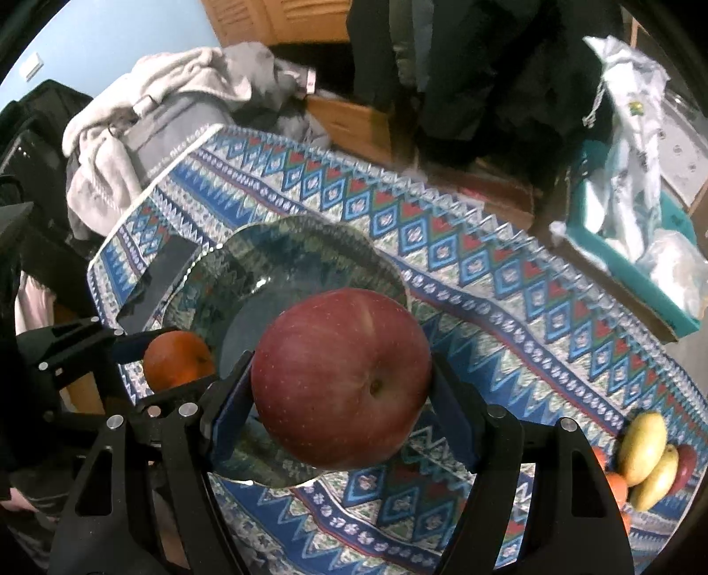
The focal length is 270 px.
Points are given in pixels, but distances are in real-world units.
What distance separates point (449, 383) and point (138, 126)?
1.911 feet

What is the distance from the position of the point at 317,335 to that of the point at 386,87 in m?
0.529

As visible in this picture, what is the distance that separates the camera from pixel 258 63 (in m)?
0.518

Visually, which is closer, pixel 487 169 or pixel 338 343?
pixel 338 343

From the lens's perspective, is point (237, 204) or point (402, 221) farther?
point (237, 204)

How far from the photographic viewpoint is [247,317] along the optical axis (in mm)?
276

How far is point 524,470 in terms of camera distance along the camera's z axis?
155mm

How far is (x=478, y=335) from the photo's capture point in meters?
0.197

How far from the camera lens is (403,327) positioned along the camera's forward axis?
0.096 metres

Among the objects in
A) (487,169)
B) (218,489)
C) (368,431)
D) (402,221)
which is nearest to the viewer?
(368,431)

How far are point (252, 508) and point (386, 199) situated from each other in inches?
13.40

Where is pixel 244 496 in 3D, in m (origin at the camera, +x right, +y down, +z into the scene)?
(-0.088, 0.188, 0.180)

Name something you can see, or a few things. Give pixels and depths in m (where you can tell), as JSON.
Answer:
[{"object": "red fruit", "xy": [683, 464]}, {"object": "teal bin", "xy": [628, 265]}, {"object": "large red apple", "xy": [341, 385], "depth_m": 0.077}]

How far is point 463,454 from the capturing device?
0.064m

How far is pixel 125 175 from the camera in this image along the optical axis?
35.2 centimetres

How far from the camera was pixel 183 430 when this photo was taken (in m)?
0.061

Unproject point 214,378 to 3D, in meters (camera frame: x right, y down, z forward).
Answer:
(-0.074, 0.053, 0.139)

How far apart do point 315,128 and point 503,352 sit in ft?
2.769
